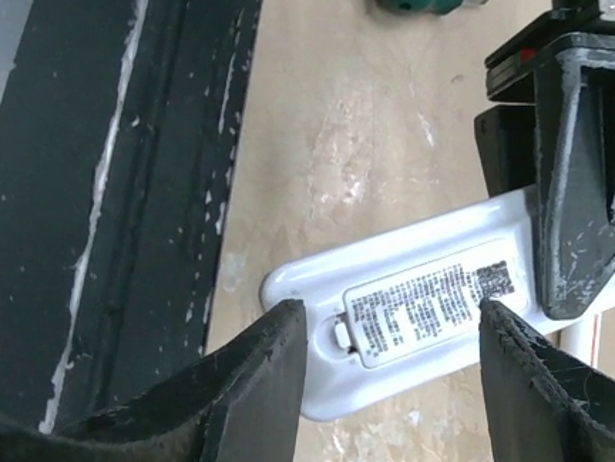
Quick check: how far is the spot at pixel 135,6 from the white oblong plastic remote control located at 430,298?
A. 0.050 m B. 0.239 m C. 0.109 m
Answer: B
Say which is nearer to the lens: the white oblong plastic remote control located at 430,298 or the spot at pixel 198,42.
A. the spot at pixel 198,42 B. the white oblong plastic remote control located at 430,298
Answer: B
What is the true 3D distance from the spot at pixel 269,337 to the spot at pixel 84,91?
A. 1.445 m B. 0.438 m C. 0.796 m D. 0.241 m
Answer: D
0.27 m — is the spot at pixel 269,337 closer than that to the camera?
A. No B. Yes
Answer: B
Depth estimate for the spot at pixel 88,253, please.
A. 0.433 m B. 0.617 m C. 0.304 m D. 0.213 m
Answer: C
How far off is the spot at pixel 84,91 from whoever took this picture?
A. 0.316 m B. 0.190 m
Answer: A
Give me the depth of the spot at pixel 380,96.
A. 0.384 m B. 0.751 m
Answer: A
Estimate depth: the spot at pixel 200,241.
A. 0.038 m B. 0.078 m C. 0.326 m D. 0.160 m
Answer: C
